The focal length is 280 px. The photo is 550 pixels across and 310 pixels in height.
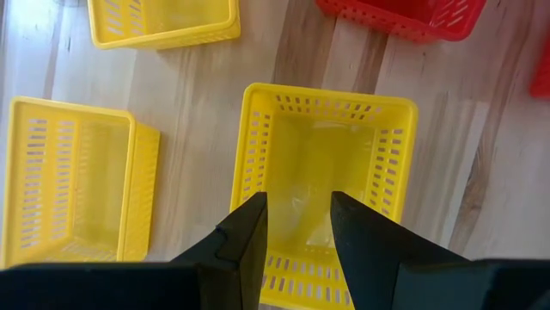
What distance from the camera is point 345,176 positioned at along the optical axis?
9.41 inches

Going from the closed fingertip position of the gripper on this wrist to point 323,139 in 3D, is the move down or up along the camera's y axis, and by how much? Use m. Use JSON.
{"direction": "up", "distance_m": 0.035}

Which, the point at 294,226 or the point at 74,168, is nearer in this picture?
the point at 294,226

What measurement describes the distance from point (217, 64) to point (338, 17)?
0.112 meters

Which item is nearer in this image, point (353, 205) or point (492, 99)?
point (353, 205)

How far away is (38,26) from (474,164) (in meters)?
0.429

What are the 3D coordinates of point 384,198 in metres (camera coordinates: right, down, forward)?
(0.079, 0.030, 0.204)

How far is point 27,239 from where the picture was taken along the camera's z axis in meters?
0.250

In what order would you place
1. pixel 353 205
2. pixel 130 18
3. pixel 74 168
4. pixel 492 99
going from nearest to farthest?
1. pixel 353 205
2. pixel 492 99
3. pixel 130 18
4. pixel 74 168

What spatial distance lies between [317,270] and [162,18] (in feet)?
0.879

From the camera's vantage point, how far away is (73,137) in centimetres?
27.2

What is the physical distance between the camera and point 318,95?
0.183 m

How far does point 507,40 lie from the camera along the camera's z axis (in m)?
0.213

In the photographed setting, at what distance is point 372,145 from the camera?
0.233m

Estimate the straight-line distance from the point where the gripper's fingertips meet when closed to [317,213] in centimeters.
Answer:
14.1

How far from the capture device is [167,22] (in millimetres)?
256

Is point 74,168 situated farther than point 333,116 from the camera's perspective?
Yes

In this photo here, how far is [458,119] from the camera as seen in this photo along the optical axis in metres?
0.222

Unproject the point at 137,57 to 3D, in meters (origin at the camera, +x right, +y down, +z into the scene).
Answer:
(-0.134, -0.096, 0.265)

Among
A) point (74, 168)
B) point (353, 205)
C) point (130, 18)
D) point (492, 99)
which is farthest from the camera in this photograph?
point (74, 168)

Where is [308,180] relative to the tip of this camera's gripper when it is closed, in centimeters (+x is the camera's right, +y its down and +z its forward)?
(1.7, 0.1, 13.5)

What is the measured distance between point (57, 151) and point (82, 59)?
0.309 feet

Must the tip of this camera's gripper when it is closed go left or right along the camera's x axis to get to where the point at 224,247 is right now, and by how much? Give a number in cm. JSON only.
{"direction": "left", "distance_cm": 2.2}

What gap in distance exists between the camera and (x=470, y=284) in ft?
0.136

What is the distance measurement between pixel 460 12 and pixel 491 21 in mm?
59

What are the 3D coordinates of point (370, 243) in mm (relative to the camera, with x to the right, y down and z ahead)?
(24, 22, 72)

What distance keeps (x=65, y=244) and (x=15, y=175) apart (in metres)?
0.085
